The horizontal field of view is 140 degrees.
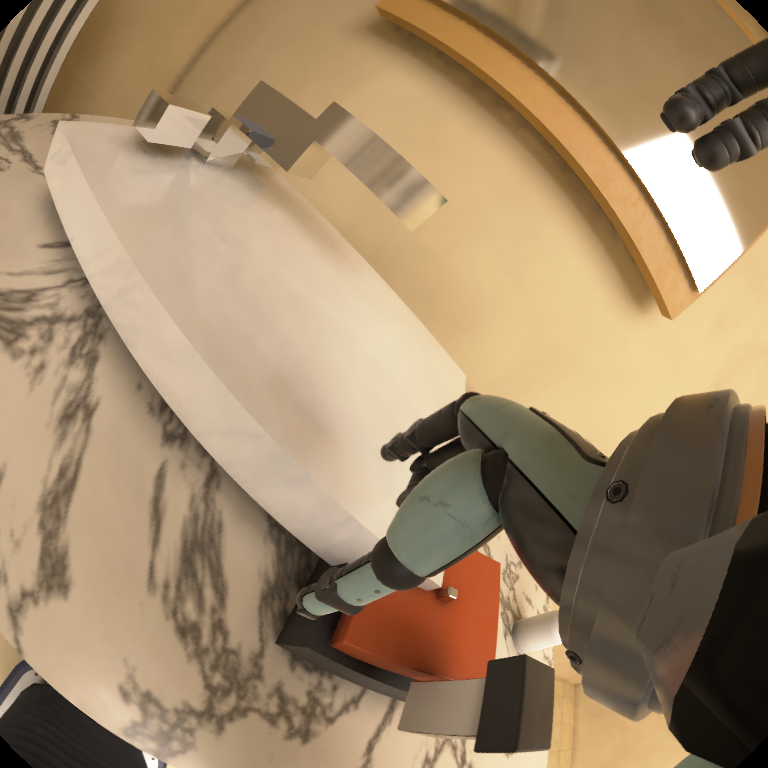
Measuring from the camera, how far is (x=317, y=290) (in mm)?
339

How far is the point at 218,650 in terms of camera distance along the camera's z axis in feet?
0.47

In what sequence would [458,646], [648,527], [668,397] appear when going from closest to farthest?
[648,527] → [458,646] → [668,397]

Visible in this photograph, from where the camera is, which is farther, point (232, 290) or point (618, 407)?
point (618, 407)

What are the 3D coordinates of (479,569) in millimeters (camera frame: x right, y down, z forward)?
(93, 180, 259)

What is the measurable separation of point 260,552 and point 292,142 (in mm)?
424

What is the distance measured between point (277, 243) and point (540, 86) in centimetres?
63.9

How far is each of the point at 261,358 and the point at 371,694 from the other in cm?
31.7

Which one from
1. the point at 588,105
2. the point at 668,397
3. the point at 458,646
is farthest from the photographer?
the point at 668,397

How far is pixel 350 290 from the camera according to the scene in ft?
1.34

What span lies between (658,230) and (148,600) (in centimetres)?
94.0

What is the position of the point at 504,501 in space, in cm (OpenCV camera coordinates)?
(2.7, 2.7, 6.4)

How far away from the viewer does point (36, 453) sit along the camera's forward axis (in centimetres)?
11.8

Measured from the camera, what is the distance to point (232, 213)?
11.59 inches

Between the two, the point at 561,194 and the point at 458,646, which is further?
the point at 561,194

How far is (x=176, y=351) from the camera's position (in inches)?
7.03

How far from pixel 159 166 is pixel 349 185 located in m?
0.53

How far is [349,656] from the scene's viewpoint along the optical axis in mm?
166

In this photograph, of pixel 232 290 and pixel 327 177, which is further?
pixel 327 177

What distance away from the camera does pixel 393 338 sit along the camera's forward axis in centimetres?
42.0

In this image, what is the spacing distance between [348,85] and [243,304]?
774 mm

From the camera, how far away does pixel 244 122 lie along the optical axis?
273 millimetres

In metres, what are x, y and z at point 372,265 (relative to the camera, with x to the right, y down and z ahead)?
(-0.029, -0.297, 0.749)
